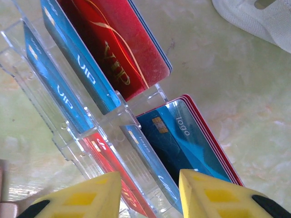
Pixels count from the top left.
[request] Say whether the red card located at column 119, row 51 is less than 2 inches from the pincer tips. (yes/no)
[reply] No.
[request] how far the big white rounded case located at column 254, row 18 from gripper fingers
[reply] Approximately 7.4 inches.
[request] Measure the gap from the fingertips to the blue chip card located at column 193, row 143.
[reply] I estimate 1.2 inches.
